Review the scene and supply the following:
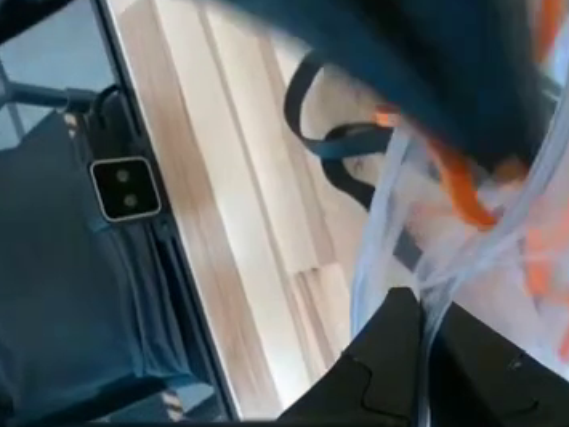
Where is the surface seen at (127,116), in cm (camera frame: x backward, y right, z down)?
(-41.8, -11.5, -7.3)

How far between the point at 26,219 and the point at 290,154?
0.528 metres

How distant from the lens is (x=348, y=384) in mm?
65

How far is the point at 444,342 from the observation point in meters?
0.078

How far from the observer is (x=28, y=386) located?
699 mm

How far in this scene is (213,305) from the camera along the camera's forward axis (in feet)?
1.309

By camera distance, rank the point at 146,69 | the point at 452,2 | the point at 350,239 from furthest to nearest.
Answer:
the point at 146,69
the point at 350,239
the point at 452,2

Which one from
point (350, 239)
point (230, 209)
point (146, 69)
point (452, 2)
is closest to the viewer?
point (452, 2)

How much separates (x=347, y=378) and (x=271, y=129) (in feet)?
0.894

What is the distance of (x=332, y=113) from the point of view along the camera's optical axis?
29.3cm

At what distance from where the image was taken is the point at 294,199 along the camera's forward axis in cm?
32.7

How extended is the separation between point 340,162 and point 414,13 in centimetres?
22.1

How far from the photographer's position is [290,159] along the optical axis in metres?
0.322

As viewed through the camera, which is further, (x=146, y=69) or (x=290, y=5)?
(x=146, y=69)

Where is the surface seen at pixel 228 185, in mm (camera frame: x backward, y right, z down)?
(-364, -36, -19)

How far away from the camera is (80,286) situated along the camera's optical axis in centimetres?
72.3

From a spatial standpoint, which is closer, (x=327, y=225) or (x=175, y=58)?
(x=327, y=225)

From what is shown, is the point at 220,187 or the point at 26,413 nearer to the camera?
the point at 220,187

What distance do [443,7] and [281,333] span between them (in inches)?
12.23

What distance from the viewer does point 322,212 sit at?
313 mm

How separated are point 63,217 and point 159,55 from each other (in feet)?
1.397

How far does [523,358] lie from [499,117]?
3.6 cm

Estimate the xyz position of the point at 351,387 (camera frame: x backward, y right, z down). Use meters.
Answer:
(-0.064, 0.008, 0.022)
